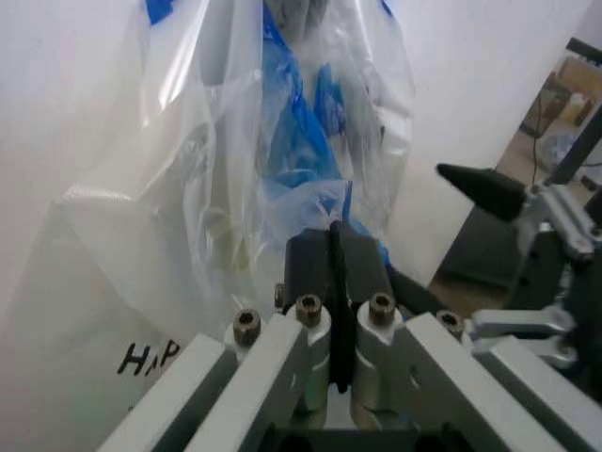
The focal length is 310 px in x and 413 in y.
Question: Determine whether pixel column 453, row 55 or pixel column 32, row 168 is closer to the camera.
Answer: pixel column 32, row 168

Question: Estimate depth: pixel column 272, row 363. In centimeters, please. A rough figure will do.
Answer: 7

Question: So how far away from us is pixel column 467, row 268 in this picture in centimeters? A rough figure will do.
Answer: 101

Question: Find the depth of pixel column 420, row 385. In centimeters, please. A rough figure will do.
Answer: 7

Question: Report the depth difference of pixel column 372, row 110 with respect to pixel column 317, row 278. In centimeters, please. A rough figure will do.
Answer: 23

Question: Between pixel column 453, row 55 and pixel column 317, row 278, what's the distance in centimeters? A rough figure will do.
Answer: 42

Question: Between pixel column 420, row 385 and pixel column 272, row 363, what's the distance in centimeters? A rough figure will do.
Answer: 4

Question: What distance is there between pixel column 372, row 110 and pixel column 32, row 168 in centimeters? A rough figure will do.
Answer: 34

